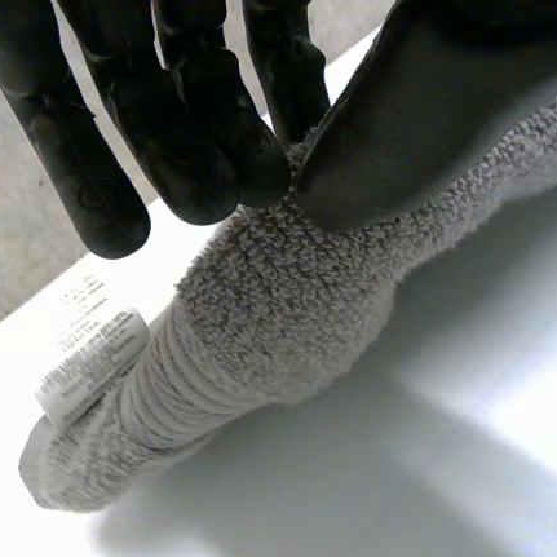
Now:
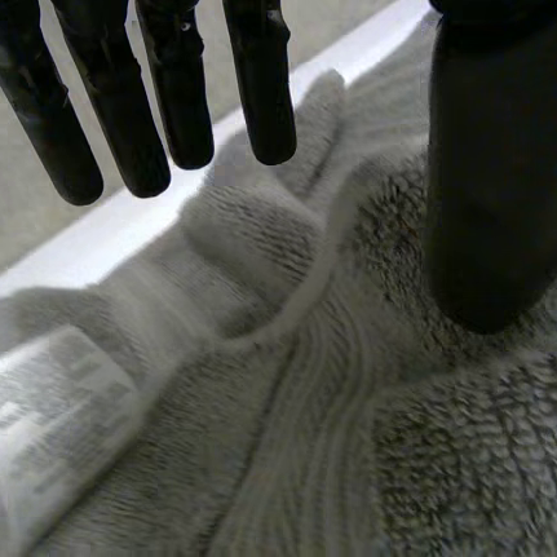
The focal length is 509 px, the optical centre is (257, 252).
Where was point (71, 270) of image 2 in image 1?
[168, 235]
